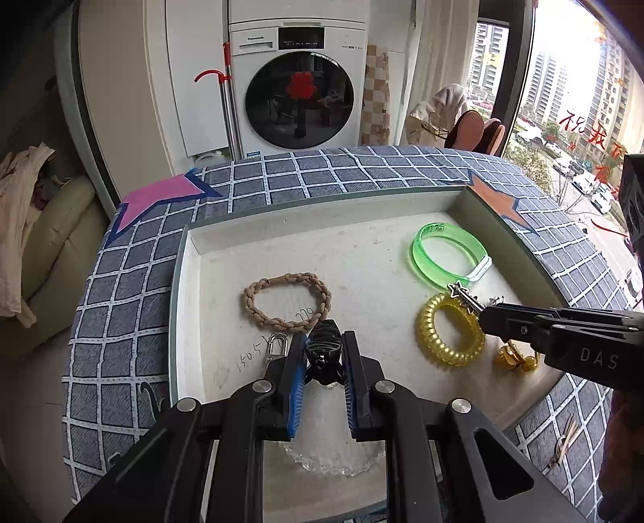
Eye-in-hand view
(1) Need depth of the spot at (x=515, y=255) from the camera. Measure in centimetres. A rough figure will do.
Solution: The spot at (x=515, y=255) sits 19cm from the camera.
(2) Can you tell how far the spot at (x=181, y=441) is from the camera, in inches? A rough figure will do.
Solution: The camera is separated from the spot at (x=181, y=441) by 2in.
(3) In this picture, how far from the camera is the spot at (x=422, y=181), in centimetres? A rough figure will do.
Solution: In this image, the depth of the spot at (x=422, y=181) is roughly 30cm.
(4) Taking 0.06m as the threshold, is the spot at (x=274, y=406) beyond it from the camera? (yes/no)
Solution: yes
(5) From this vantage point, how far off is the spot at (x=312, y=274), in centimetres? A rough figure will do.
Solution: The spot at (x=312, y=274) sits 18cm from the camera.
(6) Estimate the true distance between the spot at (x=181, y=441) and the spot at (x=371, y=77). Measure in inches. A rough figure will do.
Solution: Measured in 3D, the distance from the spot at (x=181, y=441) to the spot at (x=371, y=77) is 54in.
